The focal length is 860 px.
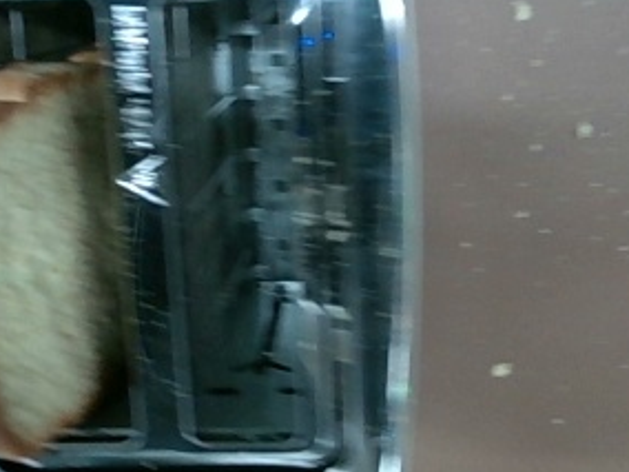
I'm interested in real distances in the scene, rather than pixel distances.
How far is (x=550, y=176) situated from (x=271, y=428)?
0.716 feet

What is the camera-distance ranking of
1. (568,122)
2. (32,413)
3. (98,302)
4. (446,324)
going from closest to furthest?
(32,413)
(98,302)
(568,122)
(446,324)

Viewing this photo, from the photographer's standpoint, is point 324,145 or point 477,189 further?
point 477,189

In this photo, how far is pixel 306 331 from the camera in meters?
0.263

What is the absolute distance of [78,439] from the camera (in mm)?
273

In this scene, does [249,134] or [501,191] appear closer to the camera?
[249,134]

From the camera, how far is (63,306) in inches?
9.91

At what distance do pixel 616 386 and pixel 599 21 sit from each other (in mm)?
191

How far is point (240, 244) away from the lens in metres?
0.265

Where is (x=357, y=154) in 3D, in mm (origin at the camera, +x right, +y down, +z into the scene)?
(12, -23, 242)

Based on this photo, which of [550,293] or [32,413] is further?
[550,293]

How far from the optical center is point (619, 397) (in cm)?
45.9

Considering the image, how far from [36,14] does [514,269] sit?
0.280 meters

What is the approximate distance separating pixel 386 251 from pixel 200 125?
6.5cm

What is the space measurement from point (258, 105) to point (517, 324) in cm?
24.9

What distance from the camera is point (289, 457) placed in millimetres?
274

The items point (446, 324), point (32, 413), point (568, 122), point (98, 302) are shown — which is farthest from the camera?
point (446, 324)

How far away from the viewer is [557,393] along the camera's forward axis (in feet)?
1.508

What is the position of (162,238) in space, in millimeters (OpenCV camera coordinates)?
(-45, 0, 253)

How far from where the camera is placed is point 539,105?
415 mm

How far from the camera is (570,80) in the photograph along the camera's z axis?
41.1 centimetres

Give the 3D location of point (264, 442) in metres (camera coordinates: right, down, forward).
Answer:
(-0.016, 0.065, 0.275)

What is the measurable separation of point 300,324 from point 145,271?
49 mm
